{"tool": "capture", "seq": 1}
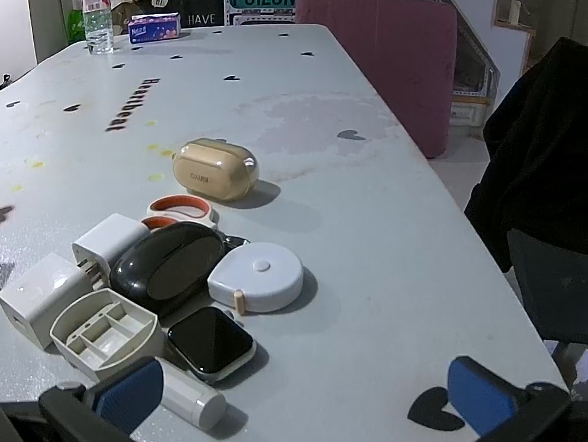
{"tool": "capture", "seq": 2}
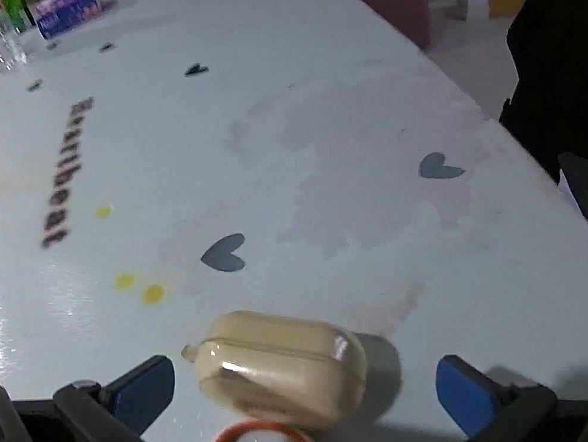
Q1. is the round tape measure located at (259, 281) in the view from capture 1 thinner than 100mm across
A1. yes

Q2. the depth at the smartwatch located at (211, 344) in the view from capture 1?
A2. 220mm

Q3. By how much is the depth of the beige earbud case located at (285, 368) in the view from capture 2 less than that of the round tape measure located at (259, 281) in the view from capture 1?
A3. 89mm

